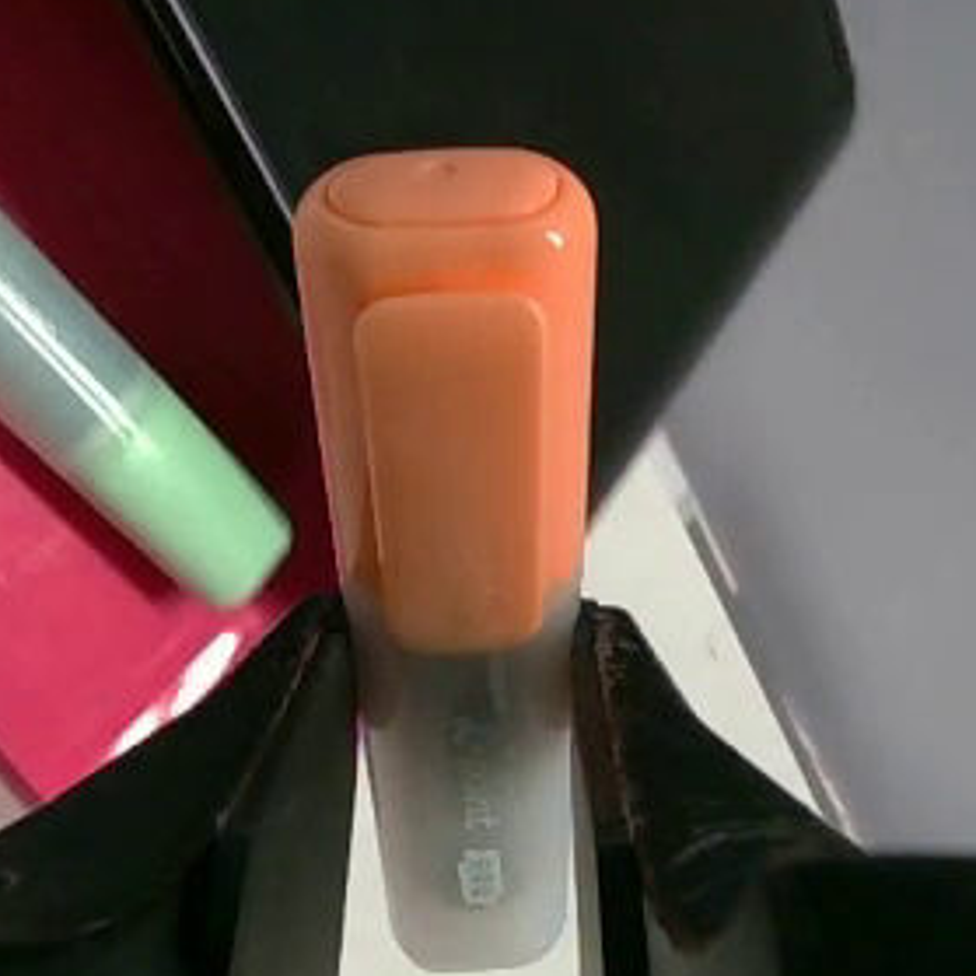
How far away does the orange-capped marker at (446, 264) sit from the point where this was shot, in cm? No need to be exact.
11 centimeters

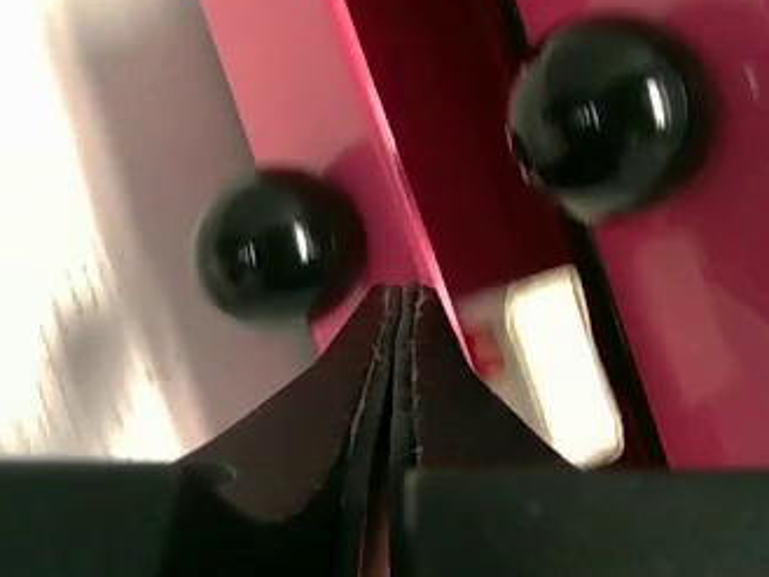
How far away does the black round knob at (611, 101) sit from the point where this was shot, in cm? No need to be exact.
12 centimeters

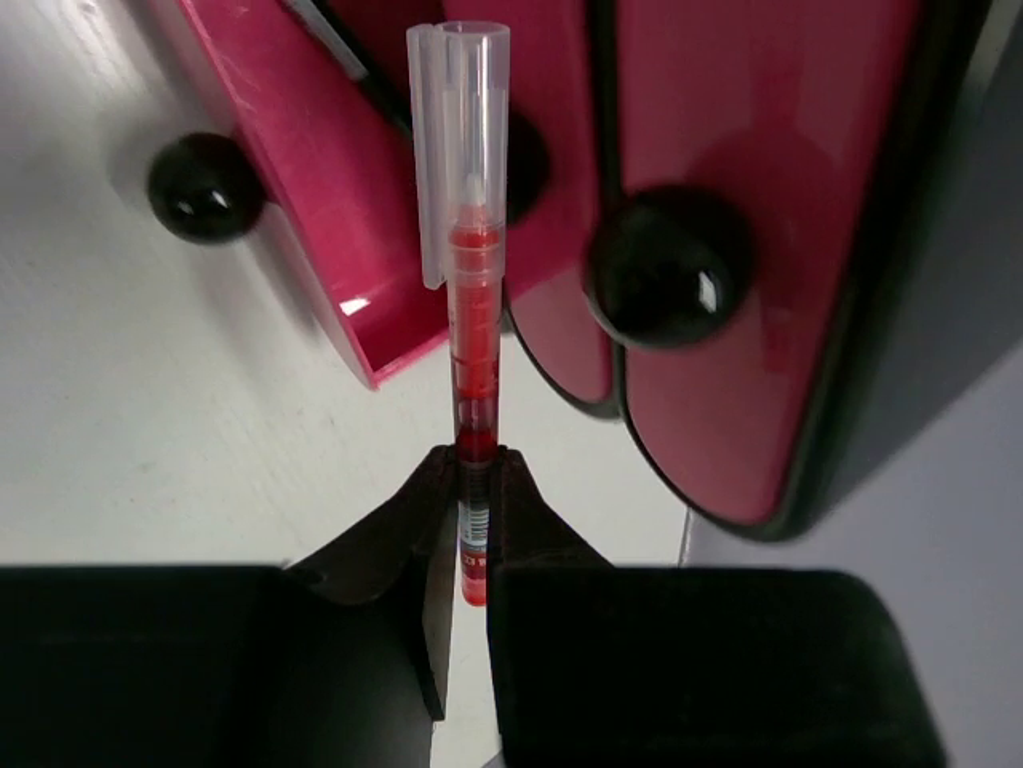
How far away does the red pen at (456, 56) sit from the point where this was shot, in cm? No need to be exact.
9 centimeters

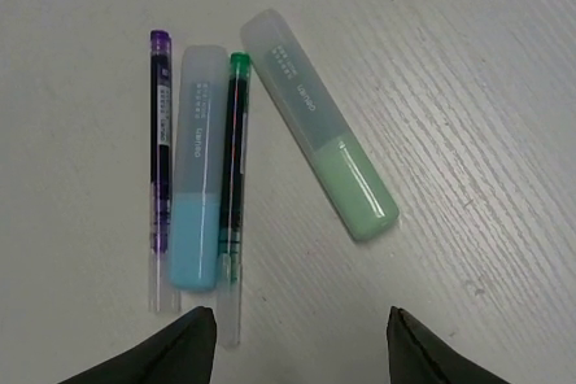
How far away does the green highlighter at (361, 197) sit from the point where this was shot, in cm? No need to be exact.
23 centimeters

